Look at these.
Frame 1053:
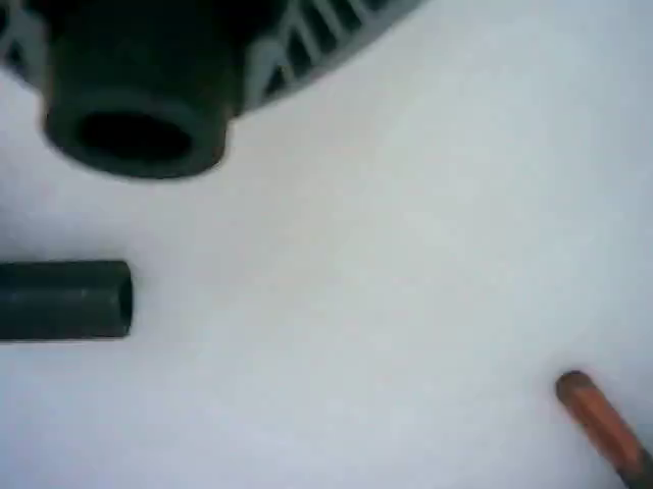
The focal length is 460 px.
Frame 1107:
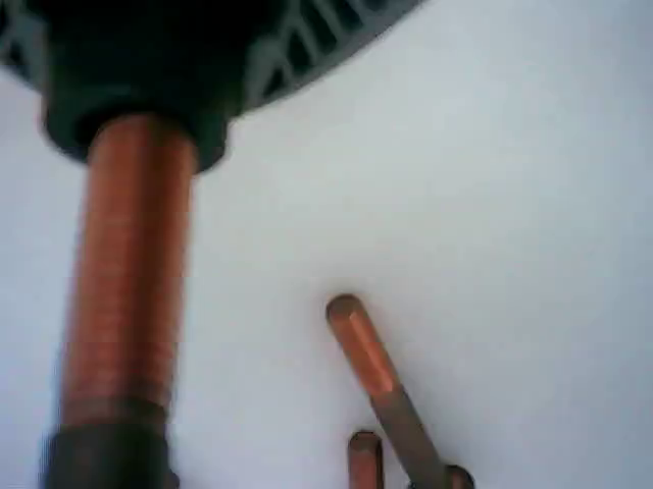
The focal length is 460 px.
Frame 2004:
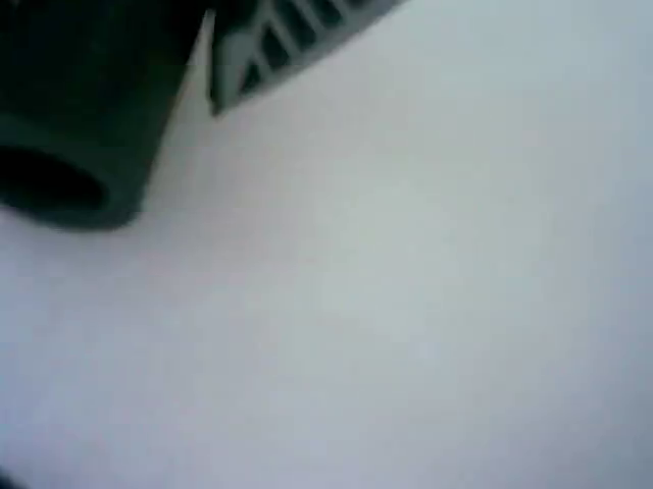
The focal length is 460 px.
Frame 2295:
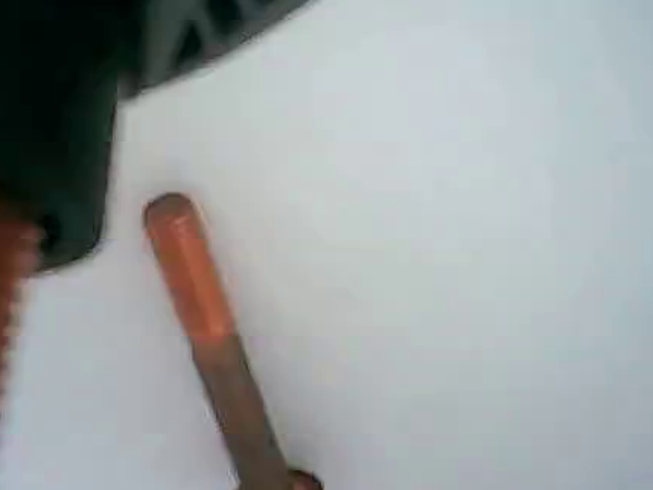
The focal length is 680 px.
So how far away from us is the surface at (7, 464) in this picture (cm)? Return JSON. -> {"value_cm": 22.3}
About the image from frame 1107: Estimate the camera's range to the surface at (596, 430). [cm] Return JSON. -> {"value_cm": 19.8}
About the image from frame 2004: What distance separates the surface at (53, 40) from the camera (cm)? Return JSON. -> {"value_cm": 6.3}
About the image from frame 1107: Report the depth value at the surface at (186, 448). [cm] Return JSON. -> {"value_cm": 18.8}
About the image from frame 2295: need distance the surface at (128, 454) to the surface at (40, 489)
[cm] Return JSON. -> {"value_cm": 3.1}
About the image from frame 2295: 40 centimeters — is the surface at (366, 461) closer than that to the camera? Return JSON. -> {"value": true}
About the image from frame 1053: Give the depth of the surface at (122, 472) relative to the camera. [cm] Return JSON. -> {"value_cm": 18.6}
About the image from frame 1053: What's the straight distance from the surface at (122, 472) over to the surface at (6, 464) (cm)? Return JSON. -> {"value_cm": 4.8}
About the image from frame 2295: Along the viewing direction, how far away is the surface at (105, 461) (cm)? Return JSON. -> {"value_cm": 22.9}
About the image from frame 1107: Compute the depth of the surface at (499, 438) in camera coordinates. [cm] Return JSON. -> {"value_cm": 19.6}
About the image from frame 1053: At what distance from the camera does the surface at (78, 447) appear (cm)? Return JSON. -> {"value_cm": 19.0}
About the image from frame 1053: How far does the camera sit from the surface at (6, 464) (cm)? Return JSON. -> {"value_cm": 18.4}
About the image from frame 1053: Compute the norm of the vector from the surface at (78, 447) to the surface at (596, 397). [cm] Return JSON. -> {"value_cm": 21.5}
